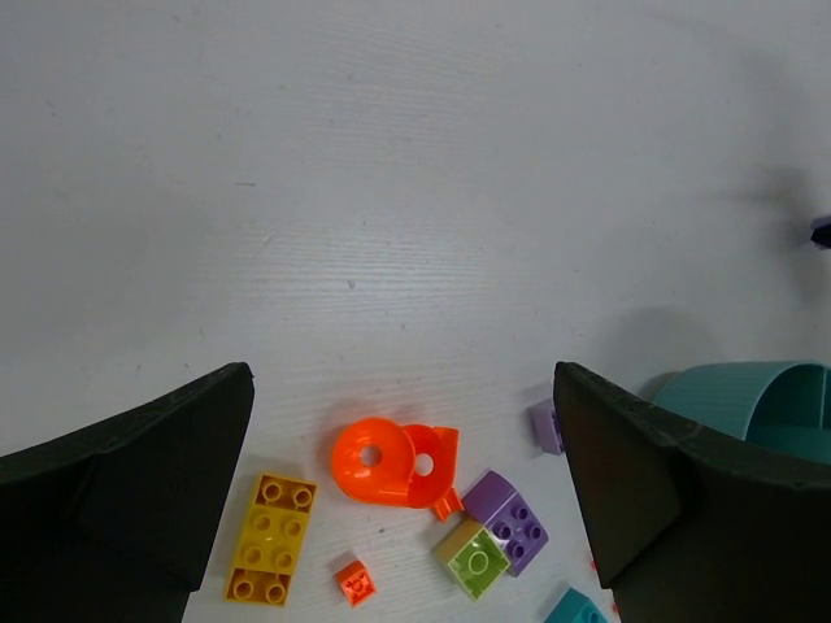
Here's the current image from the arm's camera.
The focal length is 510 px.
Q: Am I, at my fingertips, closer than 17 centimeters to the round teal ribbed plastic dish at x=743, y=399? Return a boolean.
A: False
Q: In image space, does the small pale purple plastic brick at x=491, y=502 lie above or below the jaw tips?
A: The small pale purple plastic brick at x=491, y=502 appears below the jaw tips in the photo.
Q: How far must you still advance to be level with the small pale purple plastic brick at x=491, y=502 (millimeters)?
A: The forward distance from the fingertips along the gripper's pointing direction to the small pale purple plastic brick at x=491, y=502 is 27 millimeters.
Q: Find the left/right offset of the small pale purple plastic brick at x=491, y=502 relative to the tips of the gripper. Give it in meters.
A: The side offset from the fingertips to the small pale purple plastic brick at x=491, y=502 works out to 0.051 meters to the right.
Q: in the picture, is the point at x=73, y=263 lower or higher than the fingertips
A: The point at x=73, y=263 is higher in the picture.
